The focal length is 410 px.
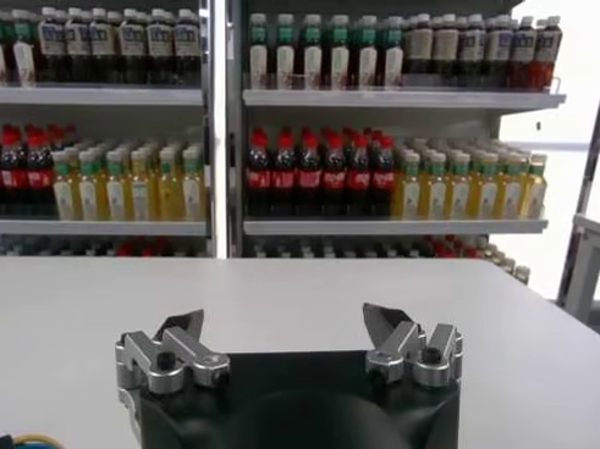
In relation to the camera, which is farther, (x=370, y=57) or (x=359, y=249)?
(x=359, y=249)

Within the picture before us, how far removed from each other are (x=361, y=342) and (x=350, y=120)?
1092mm

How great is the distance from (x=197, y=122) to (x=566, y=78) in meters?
1.418

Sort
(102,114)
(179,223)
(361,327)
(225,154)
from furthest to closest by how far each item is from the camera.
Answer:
(102,114), (179,223), (225,154), (361,327)

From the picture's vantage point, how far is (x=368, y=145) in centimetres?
116.5

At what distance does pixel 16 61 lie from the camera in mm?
1026

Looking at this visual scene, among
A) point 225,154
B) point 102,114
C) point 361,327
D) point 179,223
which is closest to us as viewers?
point 361,327

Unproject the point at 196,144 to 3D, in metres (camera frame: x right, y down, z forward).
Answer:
(-0.315, -0.241, 1.209)

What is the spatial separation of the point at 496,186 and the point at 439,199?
16.5cm

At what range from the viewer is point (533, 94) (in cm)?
112.8

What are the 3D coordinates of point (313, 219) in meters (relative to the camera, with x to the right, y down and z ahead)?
(0.036, -0.015, 1.156)

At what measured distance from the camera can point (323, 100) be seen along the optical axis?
1087 mm

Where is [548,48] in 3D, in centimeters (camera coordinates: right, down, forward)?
(66.9, -47.7, 113.4)

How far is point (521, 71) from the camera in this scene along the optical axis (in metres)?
1.148

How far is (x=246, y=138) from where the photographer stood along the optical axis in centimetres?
112.6

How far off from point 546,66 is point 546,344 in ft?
3.223

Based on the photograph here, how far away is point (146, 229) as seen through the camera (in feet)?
3.621

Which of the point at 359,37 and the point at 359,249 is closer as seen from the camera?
the point at 359,37

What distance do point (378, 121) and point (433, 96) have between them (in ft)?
1.146

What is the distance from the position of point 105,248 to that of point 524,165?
1.315 meters

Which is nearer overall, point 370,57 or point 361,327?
point 361,327

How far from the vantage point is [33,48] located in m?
1.030

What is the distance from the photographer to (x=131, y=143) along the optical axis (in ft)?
4.003
